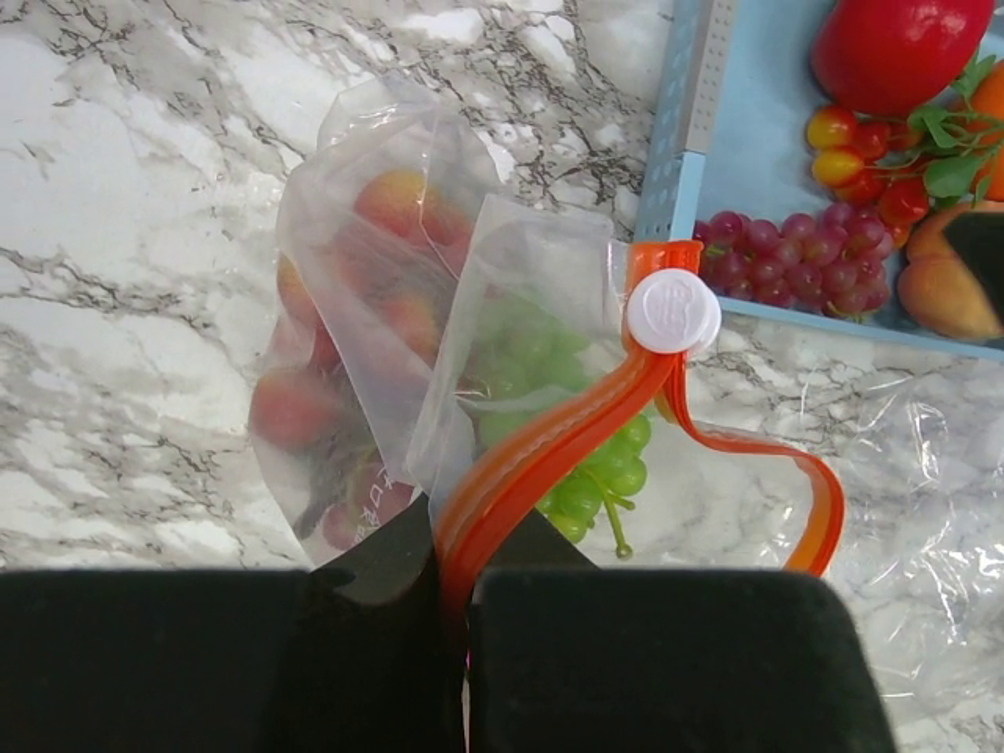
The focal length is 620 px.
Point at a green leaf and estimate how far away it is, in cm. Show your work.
Location: (949, 176)
Edge pixels: (954, 157), (957, 196)
Apparent span = sqrt((957 - 954)**2 + (196 - 157)**2) = 39 px
True span ~ 2.1 cm
Depth = focal length * true span / apparent span = 620 * 2.1 / 39 = 33.4 cm
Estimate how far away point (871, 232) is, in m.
0.34
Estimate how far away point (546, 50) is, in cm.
33.0
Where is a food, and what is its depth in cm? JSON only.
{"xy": [887, 55], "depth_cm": 30.2}
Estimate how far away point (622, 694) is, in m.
0.03
